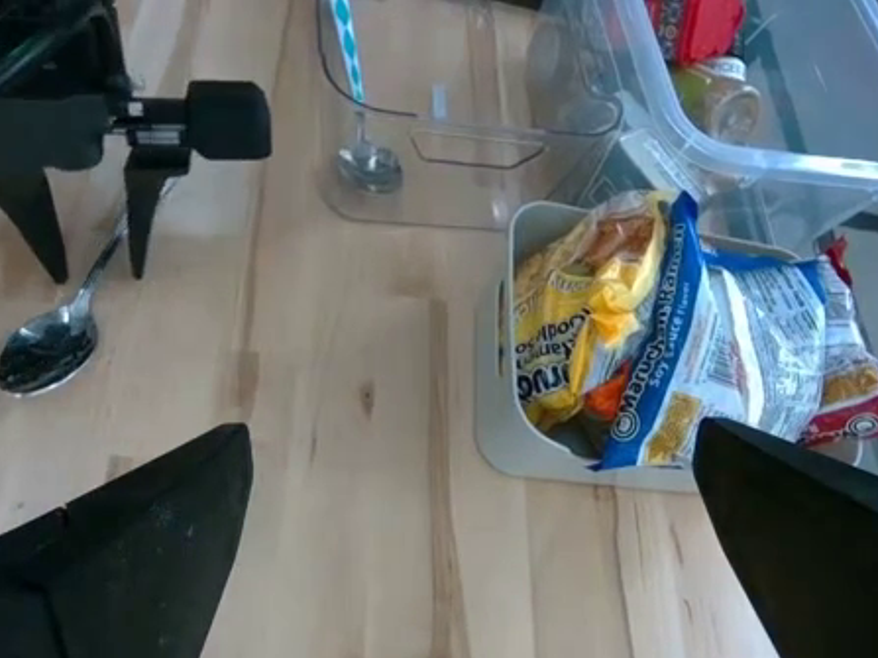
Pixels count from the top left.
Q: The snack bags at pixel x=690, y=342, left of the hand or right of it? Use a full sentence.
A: Measured against the claw, the snack bags at pixel x=690, y=342 lie right.
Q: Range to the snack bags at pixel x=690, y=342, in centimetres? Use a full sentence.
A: The snack bags at pixel x=690, y=342 are at a depth of 29.1 cm.
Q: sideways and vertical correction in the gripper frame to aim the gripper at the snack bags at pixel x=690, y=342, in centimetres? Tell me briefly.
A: Shift 10.9 cm right and 4.4 cm down.
